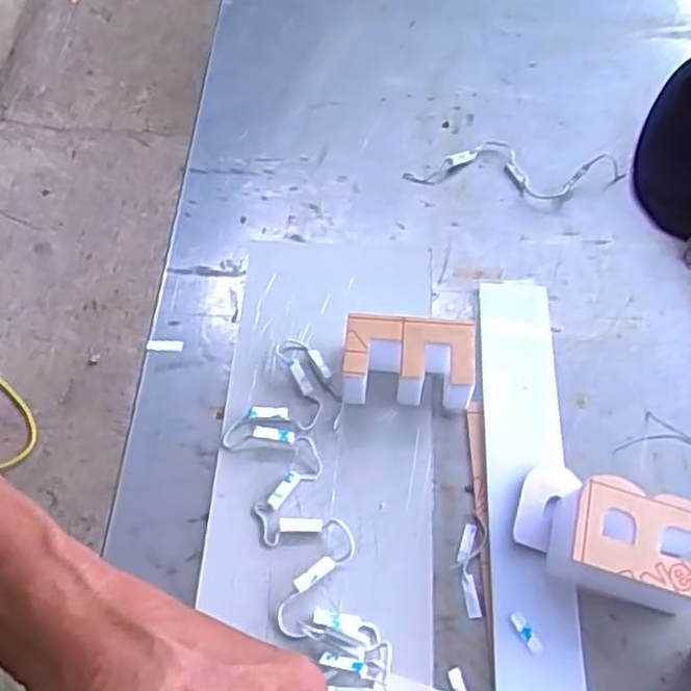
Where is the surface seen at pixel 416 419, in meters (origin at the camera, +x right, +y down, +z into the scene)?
(0.048, 0.050, 0.488)

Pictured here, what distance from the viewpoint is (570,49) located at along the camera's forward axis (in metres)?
0.681

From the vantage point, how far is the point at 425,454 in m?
0.476

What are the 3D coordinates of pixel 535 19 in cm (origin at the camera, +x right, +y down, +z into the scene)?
(18.3, -31.4, 70.4)

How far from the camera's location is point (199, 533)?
1.491ft

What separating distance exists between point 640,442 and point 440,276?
0.181m

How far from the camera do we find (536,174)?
601mm

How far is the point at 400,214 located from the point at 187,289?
0.577ft

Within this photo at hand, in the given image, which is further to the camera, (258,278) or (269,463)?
(258,278)

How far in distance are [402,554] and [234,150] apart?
35.8 centimetres

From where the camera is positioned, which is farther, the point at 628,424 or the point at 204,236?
the point at 204,236

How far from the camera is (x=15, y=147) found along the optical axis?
1624 mm

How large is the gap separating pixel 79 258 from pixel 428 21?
102.1 cm

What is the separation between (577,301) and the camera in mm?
542

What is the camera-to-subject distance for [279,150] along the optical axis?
0.608 m

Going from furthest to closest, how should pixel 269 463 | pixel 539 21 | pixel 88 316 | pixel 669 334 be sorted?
1. pixel 88 316
2. pixel 539 21
3. pixel 669 334
4. pixel 269 463

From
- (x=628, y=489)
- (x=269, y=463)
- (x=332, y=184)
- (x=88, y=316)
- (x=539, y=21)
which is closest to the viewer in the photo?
(x=628, y=489)

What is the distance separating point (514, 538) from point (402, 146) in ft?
1.108

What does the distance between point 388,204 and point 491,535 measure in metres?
0.273

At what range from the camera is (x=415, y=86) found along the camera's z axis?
650 millimetres

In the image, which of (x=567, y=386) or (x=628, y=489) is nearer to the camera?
(x=628, y=489)

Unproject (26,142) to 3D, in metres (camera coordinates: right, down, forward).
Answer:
(-0.712, -0.454, 1.633)

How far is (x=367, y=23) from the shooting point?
0.700 m
